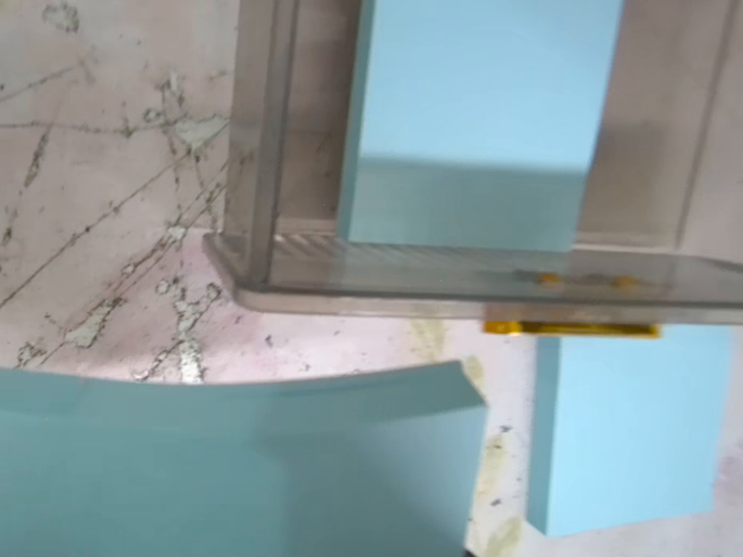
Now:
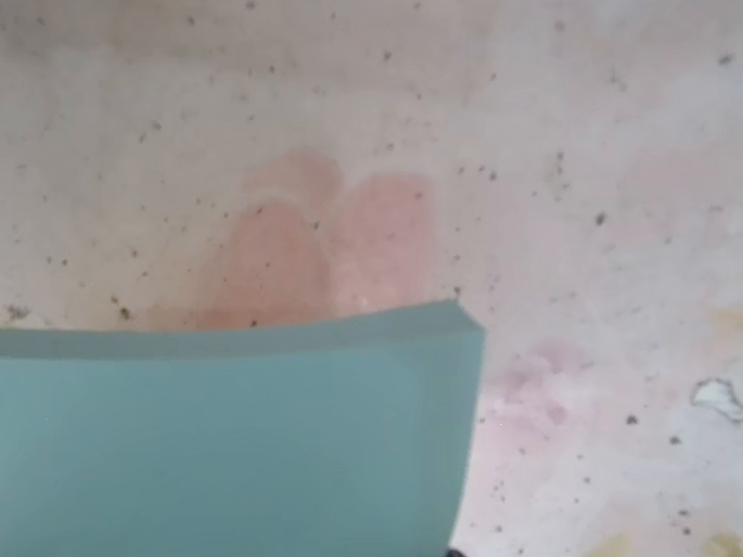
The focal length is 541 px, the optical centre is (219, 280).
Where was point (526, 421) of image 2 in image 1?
[732, 485]
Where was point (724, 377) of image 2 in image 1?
out of view
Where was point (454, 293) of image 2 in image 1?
[704, 413]
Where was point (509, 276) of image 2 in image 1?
[728, 404]
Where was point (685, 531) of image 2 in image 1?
out of view
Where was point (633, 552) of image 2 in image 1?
out of view
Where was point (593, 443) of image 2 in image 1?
out of view
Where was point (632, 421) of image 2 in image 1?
out of view
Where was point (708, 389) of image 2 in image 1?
out of view
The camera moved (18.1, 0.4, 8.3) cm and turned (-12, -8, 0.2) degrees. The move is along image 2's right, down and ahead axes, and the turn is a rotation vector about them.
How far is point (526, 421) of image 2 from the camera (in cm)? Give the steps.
Same point in image 1: (732, 485)
Lens distortion: small, but non-square pixels can throw off triangulation
Estimated depth ≈ 13.0 cm
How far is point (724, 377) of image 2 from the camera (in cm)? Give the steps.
Same point in image 1: out of view, so can't triangulate
Estimated depth ≈ 12.9 cm
